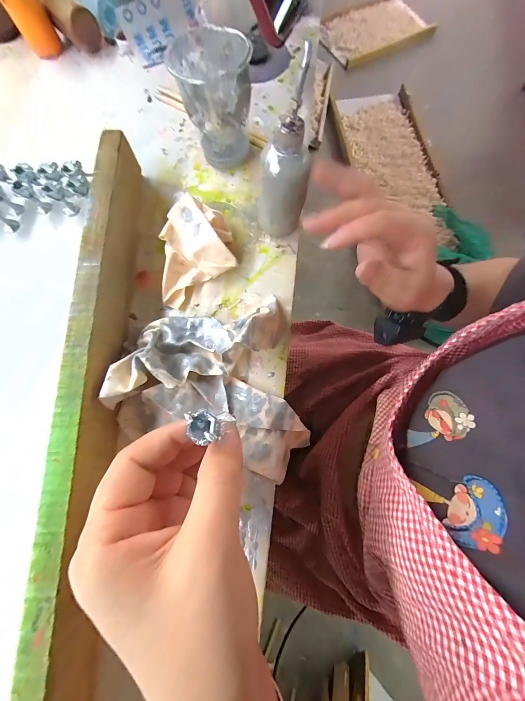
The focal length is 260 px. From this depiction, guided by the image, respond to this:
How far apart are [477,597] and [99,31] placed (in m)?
0.605

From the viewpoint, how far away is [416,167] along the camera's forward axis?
138.0cm

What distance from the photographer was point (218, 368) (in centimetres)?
20.2

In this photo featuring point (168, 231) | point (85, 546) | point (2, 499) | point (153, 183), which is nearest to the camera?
point (85, 546)

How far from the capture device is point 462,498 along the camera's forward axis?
0.522 ft

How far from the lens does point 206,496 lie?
108 mm

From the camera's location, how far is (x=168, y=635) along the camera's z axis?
0.291ft

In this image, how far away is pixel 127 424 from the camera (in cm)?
20.1

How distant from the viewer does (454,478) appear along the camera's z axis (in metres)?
0.166

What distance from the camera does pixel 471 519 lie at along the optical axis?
151 millimetres

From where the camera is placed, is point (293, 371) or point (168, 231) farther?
point (293, 371)

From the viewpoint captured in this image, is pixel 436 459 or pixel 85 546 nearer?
pixel 85 546

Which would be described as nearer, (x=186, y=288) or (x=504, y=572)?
(x=504, y=572)

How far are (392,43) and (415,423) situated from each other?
282.0 cm

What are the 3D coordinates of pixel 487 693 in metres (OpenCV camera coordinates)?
(0.100, 0.152, 0.115)

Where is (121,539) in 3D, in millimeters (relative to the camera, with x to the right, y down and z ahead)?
(-56, 75, 103)

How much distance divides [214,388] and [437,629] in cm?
19.0

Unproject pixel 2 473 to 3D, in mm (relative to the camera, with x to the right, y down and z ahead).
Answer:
(-454, 213, 449)

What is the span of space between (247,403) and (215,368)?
37mm

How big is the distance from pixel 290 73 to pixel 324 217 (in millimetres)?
258

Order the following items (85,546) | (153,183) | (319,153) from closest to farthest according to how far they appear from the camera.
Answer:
1. (85,546)
2. (153,183)
3. (319,153)

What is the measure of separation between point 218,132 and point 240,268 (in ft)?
0.381

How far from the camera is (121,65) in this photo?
313 mm
